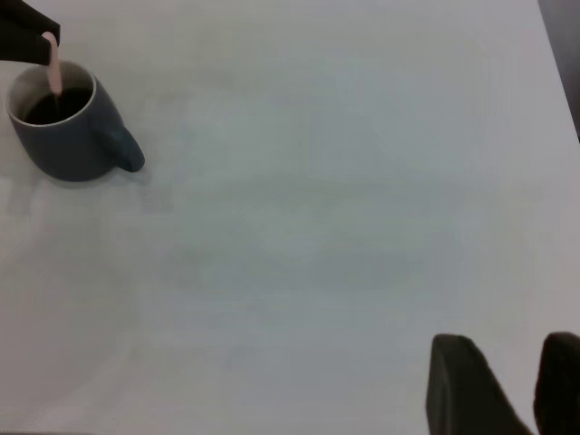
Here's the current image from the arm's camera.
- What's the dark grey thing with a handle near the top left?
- It's a mug.
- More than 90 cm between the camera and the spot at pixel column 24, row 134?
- No.
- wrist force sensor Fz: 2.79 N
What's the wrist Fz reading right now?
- The wrist Fz reading is 2.79 N.
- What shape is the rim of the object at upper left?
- The rim is round.
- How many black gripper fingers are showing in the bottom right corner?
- There are two gripper fingers in the bottom right corner.
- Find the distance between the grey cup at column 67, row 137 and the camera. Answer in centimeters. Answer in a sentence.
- The camera is 50.4 cm from the grey cup at column 67, row 137.
